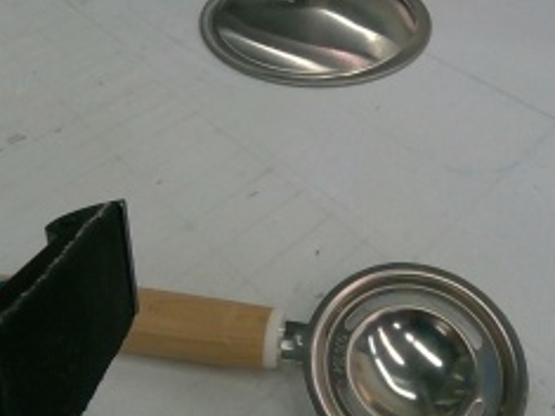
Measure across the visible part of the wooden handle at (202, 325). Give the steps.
Physical size ≈ 2.0 cm
Opposite edges: (198, 360), (206, 299)
Size in the image = sqrt((206 - 198)^2 + (360 - 299)^2) = 62 px
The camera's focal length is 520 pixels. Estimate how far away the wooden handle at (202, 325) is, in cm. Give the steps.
Depth = focal length * physical size / size in the image = 520 * 2.0 / 62 = 16.8 cm
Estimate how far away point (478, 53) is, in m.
0.304
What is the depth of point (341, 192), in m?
0.230
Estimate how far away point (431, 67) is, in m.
0.296
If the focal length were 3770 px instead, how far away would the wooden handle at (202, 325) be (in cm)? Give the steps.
Depth = focal length * physical size / size in the image = 3770 * 2.0 / 62 = 121.6 cm
